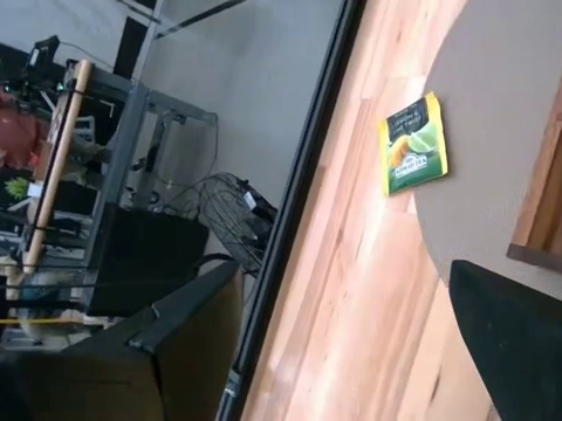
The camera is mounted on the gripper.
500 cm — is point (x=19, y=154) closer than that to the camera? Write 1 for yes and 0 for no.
1
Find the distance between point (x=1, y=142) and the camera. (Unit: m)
2.381 m
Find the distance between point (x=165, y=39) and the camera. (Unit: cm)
403.9 cm
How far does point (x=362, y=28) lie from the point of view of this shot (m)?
0.411 m
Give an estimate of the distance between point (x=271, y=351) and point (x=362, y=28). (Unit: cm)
36.7 cm
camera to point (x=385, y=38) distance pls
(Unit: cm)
37.9 cm
